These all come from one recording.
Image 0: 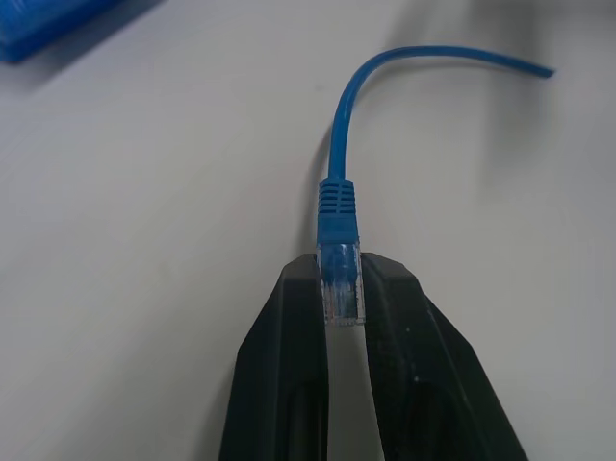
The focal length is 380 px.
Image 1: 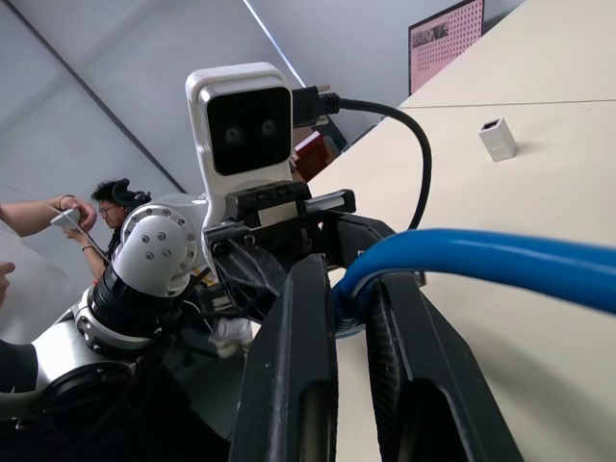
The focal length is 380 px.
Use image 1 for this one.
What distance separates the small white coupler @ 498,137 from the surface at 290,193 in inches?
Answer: 10.3
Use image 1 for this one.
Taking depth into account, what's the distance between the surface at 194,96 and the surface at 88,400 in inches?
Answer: 9.0
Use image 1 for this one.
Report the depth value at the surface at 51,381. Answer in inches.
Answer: 10.1
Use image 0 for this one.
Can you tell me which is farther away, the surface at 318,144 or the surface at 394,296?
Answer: surface at 318,144
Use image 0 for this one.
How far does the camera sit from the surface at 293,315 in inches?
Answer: 2.7
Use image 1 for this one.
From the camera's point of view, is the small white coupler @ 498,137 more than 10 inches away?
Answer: Yes.
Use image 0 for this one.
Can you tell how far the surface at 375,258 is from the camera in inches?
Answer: 3.6
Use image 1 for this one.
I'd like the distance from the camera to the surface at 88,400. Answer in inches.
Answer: 10.3
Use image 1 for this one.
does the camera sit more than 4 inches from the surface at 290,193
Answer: Yes.
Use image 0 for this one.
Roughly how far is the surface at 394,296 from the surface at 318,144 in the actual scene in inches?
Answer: 3.6
